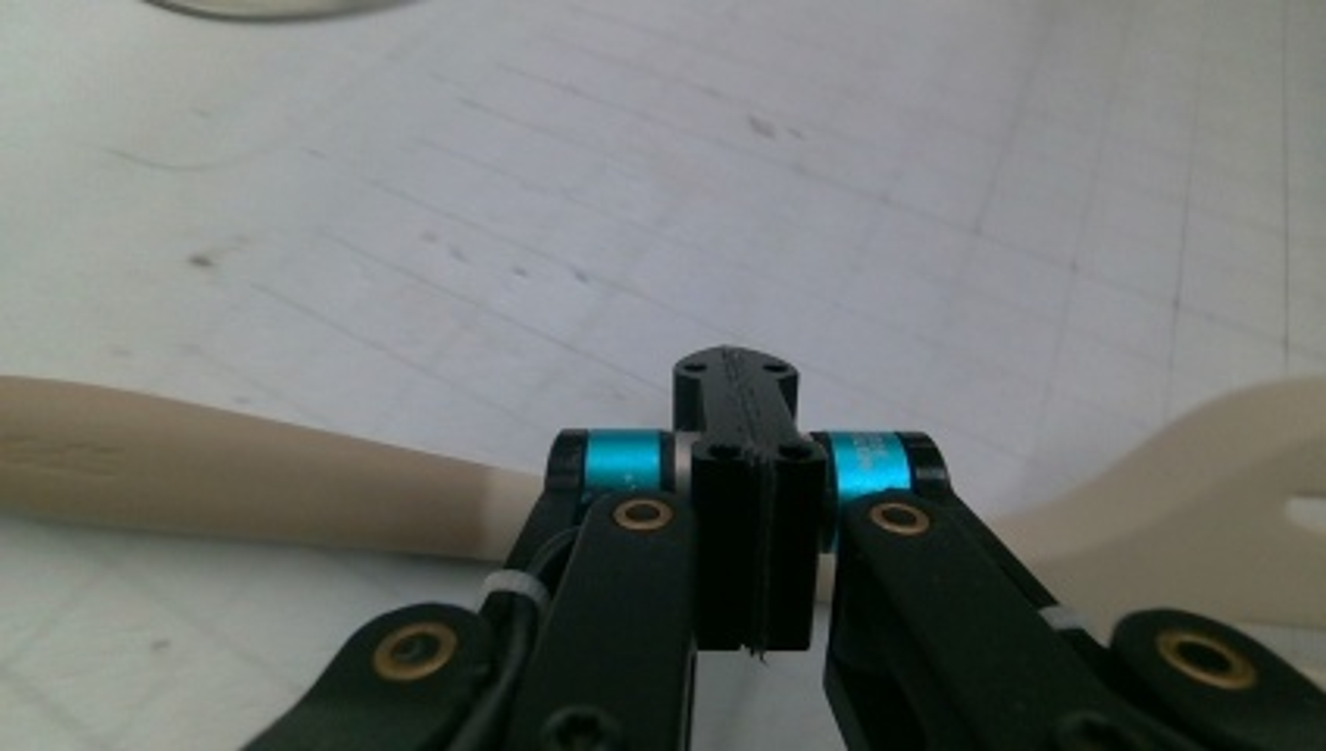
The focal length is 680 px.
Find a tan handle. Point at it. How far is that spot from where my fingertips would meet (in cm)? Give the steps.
Where the fingertips would meet: pixel (721, 420), depth ≈ 11.4 cm
Tan handle: pixel (117, 458), depth ≈ 11.1 cm
Forward = object depth − fingertip depth = 11.1 − 11.4 = -0.3 cm
Right of the fingertips ≈ -10.0 cm
Down from the fingertips ≈ 0.6 cm
Straight-line distance = √(forward² + right² + down²) = √((-0.3)² + (-10.0)² + 0.6²) = 10.0 cm
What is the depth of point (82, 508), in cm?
11.4
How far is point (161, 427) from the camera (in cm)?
11.3
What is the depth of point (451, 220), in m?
0.169
